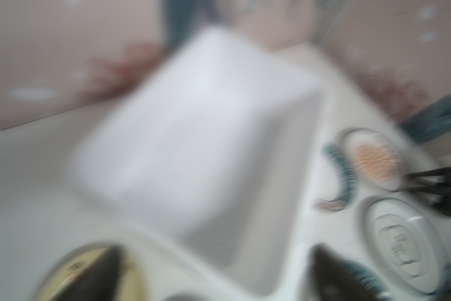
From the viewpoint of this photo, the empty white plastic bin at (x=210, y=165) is 43.1 cm away.
